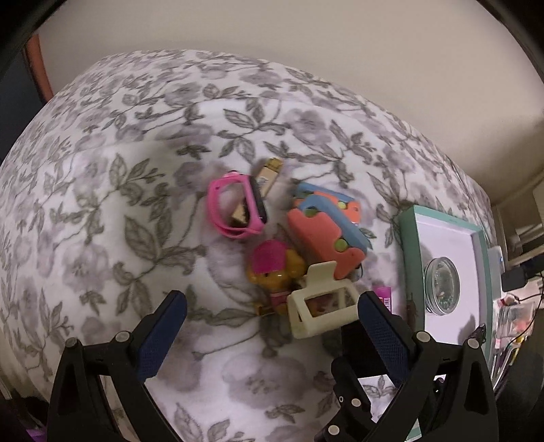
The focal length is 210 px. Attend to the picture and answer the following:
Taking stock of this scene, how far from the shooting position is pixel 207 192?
200 millimetres

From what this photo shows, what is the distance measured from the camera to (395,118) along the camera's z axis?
32.6 centimetres

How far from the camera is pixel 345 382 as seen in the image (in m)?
0.114

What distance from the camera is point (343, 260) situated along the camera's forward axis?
0.495ft

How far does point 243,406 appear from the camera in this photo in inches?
5.33

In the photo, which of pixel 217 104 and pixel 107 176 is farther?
pixel 217 104

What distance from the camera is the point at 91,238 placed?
0.159 m

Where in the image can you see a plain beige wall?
(340, 51)

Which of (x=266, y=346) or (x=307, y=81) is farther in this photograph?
(x=307, y=81)

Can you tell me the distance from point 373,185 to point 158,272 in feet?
0.861

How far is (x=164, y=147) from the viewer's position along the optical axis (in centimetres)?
21.0

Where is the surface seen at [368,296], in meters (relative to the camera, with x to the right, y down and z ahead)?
(0.050, 0.033, 0.097)

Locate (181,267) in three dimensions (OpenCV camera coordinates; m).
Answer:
(-0.079, 0.030, 0.171)

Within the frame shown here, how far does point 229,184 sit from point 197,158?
0.167 feet

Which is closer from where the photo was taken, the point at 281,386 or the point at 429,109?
the point at 281,386

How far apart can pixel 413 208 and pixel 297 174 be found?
143 mm

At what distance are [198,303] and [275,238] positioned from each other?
91 mm

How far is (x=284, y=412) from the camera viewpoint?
0.452 feet
